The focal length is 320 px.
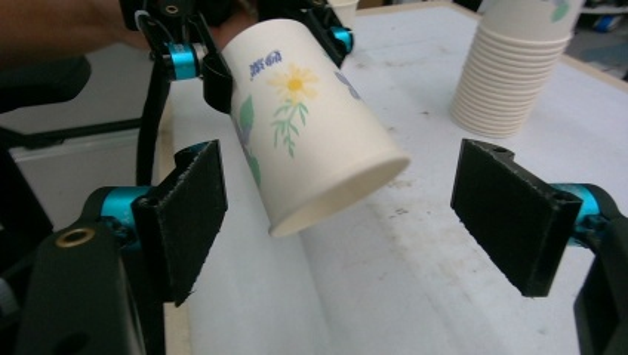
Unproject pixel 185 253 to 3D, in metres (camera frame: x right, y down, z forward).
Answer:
(-0.032, 0.019, 0.081)

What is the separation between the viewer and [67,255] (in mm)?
61

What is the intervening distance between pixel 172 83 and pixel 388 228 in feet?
1.06

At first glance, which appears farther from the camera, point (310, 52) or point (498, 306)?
point (498, 306)

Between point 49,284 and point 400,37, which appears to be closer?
point 49,284

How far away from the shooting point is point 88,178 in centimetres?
116.8

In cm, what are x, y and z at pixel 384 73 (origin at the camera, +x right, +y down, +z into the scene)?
(9.1, -13.4, 41.4)

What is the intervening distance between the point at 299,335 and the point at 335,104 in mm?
135

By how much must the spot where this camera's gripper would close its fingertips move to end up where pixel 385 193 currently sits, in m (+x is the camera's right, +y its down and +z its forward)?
(0.050, 0.006, 0.151)

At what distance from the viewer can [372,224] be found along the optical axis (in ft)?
0.79

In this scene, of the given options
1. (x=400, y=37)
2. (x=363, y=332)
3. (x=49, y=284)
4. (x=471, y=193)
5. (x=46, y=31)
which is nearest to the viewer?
(x=49, y=284)

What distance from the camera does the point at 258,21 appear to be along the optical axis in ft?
0.64

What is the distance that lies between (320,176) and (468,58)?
0.853 feet

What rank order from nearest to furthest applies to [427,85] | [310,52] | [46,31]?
1. [310,52]
2. [46,31]
3. [427,85]

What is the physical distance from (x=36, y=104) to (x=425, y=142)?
400 millimetres

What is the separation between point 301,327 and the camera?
0.19 m

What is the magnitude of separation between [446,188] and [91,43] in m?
0.31

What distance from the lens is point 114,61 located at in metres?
1.79

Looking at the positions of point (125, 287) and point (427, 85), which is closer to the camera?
point (125, 287)

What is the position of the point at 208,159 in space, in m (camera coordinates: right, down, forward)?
(-0.032, -0.006, 0.098)

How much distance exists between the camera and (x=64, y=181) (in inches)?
45.69

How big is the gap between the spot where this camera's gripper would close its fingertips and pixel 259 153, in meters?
0.04

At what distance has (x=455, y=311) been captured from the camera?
194mm

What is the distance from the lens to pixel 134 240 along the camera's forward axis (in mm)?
77

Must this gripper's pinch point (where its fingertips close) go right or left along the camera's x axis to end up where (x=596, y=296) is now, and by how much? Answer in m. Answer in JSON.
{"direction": "right", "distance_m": 0.046}

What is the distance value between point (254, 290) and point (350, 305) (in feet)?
0.20

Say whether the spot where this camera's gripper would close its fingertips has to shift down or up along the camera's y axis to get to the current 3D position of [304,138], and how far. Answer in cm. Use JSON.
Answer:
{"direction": "up", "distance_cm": 2.1}
